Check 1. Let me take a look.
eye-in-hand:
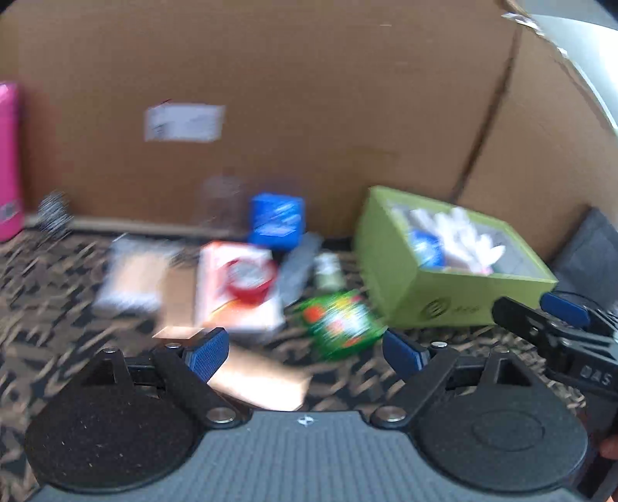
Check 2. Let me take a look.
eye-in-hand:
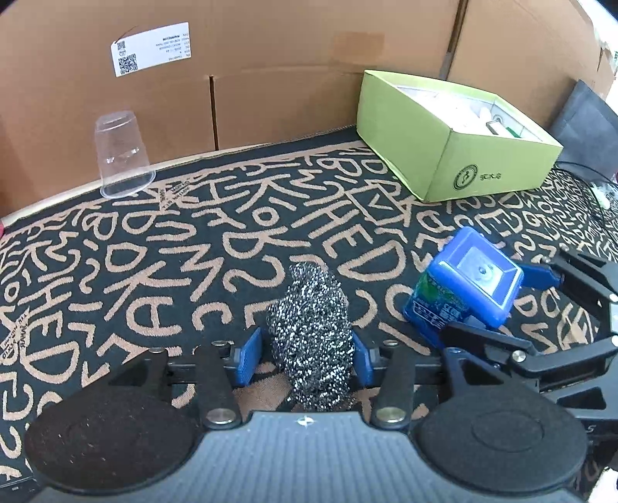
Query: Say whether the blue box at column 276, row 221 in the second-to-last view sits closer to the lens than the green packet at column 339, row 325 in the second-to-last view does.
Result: No
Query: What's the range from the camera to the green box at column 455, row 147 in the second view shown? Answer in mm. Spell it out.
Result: Two hundred eighteen millimetres
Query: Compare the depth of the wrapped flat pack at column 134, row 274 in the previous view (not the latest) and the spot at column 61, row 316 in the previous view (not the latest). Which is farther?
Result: The wrapped flat pack at column 134, row 274 in the previous view (not the latest)
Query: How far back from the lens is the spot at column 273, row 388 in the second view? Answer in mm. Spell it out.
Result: One hundred forty-six millimetres
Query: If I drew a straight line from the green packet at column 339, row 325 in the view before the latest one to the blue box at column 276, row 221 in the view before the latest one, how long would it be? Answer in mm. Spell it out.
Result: One hundred thirty-two millimetres
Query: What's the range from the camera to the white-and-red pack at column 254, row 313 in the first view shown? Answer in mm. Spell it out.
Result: Two hundred thirty-eight millimetres
